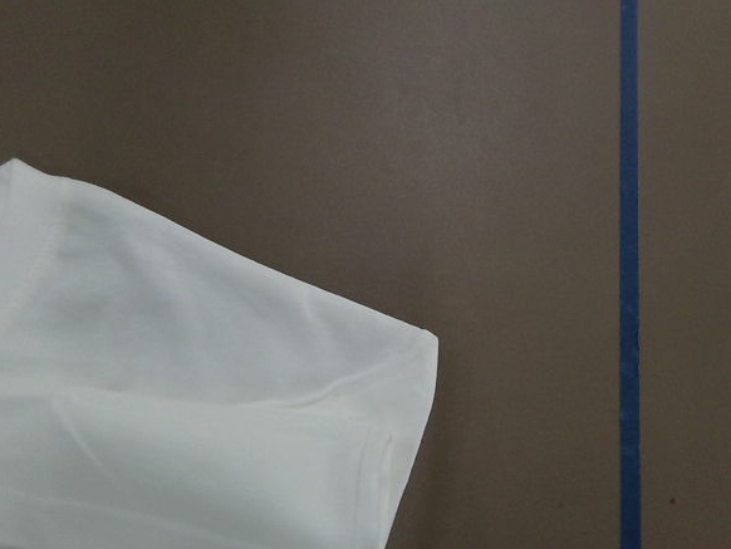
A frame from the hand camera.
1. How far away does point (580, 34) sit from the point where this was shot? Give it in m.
0.313 m
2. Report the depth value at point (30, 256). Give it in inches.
10.3 in
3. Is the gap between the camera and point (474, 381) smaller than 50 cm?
Yes
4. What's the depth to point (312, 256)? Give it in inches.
10.8 in
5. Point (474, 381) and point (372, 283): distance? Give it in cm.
6.6 cm
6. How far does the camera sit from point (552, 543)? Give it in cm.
26.1 cm
